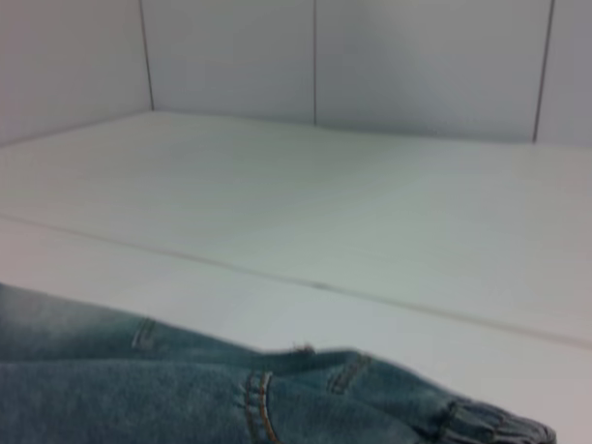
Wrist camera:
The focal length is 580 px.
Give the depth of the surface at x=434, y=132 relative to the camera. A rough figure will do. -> 950mm
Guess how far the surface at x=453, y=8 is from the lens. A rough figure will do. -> 877mm
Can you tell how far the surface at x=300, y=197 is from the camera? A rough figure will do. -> 714mm
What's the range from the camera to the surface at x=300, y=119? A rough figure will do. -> 1051mm
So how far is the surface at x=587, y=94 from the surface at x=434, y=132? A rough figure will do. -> 223mm
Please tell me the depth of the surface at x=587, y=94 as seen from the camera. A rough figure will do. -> 846mm
